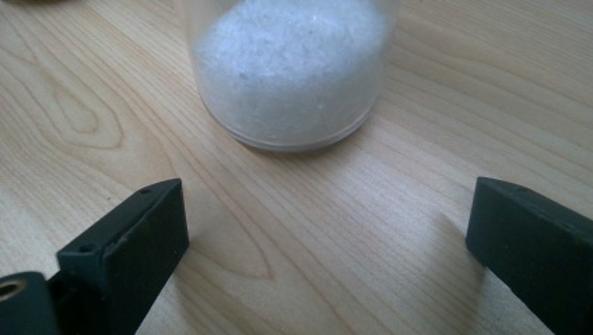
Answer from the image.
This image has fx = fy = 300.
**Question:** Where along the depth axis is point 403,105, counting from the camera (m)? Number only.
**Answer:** 0.150

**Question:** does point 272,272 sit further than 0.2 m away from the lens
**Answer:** No.

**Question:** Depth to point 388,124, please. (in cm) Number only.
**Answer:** 14.4

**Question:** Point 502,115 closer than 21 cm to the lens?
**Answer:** Yes.

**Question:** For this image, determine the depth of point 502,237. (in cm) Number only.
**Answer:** 8.1

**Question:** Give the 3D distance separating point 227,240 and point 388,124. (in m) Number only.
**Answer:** 0.090

